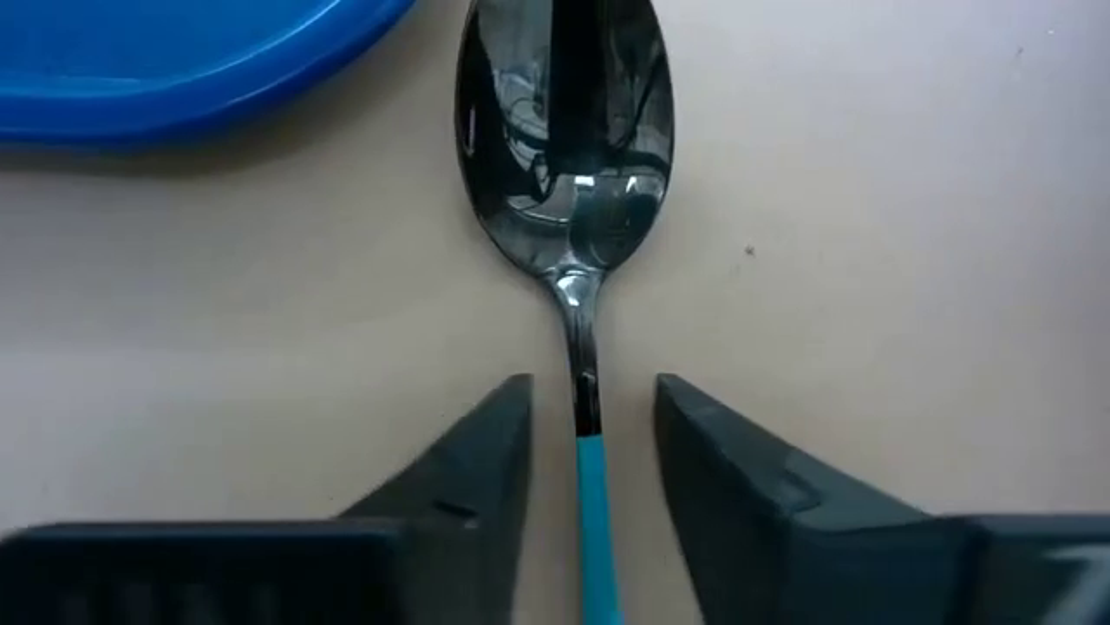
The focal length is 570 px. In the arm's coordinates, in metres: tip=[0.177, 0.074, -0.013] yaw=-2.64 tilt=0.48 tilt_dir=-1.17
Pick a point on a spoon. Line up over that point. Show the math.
Spoon: at (564, 141)
Spot straight below the gripper: (606, 405)
Offset right in the image ≈ -0.009 m
Offset up in the image ≈ 0.050 m
Image right, in the arm's axes = (cos(yaw), sin(yaw)) = (cos(-2.64), sin(-2.64)) = (-0.877, -0.481)
Image up, in the arm's axes = (-sin(yaw), cos(yaw)) = (0.481, -0.877)
Move = offset right × image right + offset up × image up = -0.009 × (-0.877, -0.481) + 0.050 × (0.481, -0.877) = (0.032, -0.040) m
New position = tip + move = (0.177, 0.074) + (0.032, -0.040) = (0.209, 0.034) m
Distance to move = √(0.032² + (-0.040)²) = 0.051 m
Lined up before the move (within 0.02 m)? 0.051 ≥ 0.02, so no
